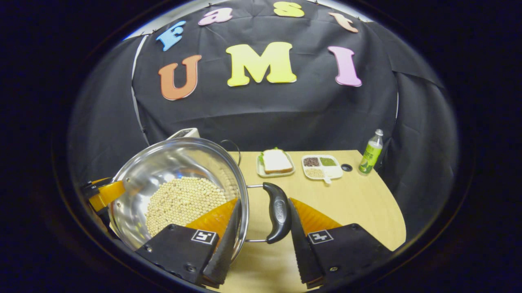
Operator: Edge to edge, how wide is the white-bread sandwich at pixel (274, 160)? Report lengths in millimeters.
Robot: It measures about 105 mm.
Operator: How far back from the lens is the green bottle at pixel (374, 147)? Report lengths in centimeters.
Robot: It's about 34.7 cm away.
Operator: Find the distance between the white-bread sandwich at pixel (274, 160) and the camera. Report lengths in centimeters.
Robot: The white-bread sandwich at pixel (274, 160) sits about 52.1 cm away.
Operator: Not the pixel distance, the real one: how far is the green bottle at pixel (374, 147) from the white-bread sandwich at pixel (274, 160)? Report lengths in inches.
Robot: I get 15.8 in.
